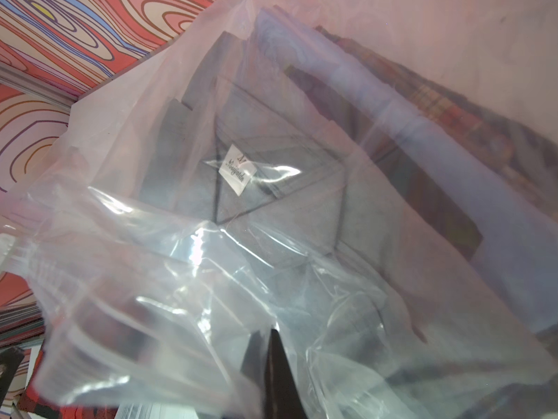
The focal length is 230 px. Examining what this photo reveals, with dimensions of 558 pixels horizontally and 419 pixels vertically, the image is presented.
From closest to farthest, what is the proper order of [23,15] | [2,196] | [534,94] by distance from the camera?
[534,94]
[23,15]
[2,196]

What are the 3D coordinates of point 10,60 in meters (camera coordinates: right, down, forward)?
(-0.620, -0.320, 0.509)

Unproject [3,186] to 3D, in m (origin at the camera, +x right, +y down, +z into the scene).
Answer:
(-0.684, -0.054, 0.547)

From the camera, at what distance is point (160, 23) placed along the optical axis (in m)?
0.403

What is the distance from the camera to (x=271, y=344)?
0.082 m

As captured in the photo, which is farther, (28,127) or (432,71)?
(28,127)

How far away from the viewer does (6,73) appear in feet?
1.744

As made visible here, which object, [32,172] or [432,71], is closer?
[432,71]

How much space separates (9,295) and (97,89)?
520 millimetres

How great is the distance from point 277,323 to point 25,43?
723 millimetres

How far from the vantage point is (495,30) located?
0.612 ft

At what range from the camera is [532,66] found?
172 millimetres

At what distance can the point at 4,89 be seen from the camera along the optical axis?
0.550 metres

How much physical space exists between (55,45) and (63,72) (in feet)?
0.298

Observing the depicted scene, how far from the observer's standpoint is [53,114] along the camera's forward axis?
634mm

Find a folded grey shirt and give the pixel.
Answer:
(269, 224)

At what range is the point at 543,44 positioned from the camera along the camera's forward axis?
0.565 ft

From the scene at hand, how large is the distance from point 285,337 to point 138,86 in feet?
1.645
